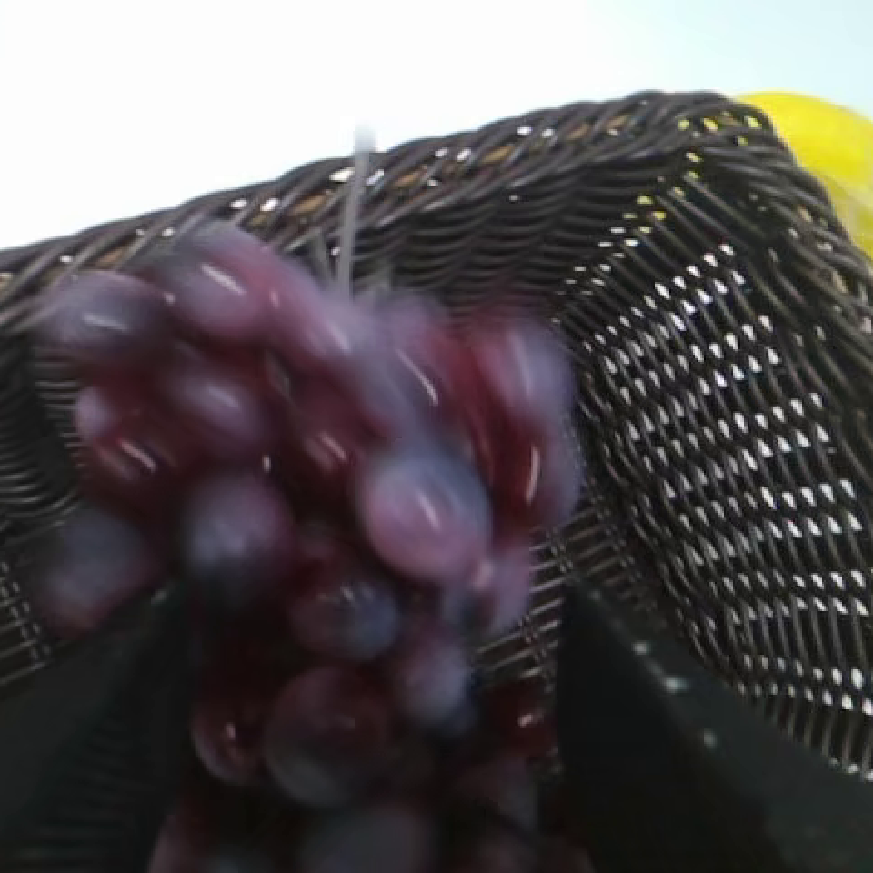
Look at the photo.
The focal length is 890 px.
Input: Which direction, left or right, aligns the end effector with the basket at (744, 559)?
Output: Right
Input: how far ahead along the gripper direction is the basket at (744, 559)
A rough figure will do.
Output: 5 in
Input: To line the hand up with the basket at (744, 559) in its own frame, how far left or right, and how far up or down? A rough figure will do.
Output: 4 in to the right, 2 in down
